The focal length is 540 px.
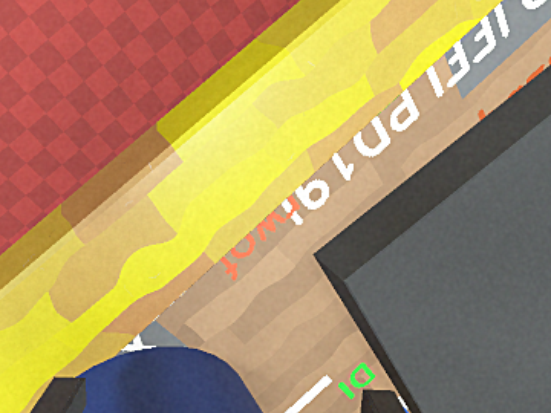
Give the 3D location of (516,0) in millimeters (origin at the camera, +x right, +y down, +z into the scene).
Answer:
(99, -85, 242)

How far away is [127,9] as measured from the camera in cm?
91.8

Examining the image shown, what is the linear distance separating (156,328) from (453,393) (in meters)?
0.171

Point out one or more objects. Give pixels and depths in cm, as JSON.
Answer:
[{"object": "box", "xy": [533, 245], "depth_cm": 27.2}]

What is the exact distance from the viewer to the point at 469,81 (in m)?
0.248

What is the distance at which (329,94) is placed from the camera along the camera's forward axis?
217mm

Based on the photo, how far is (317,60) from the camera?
0.209 meters

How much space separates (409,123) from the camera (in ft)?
0.792

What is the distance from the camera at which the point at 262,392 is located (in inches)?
10.44

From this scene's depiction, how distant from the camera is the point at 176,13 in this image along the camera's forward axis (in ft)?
3.144

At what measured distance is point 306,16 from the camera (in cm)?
21.3

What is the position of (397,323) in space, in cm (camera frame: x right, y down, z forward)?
(5.5, 5.4, 24.9)
